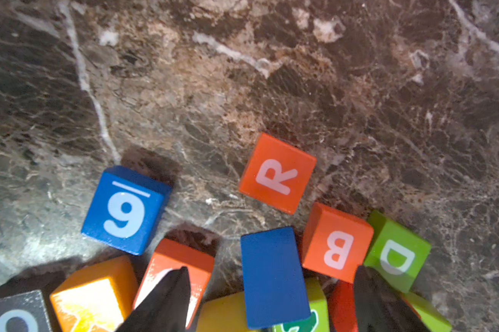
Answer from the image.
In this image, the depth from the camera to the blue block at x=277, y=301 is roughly 12.0 centimetres.
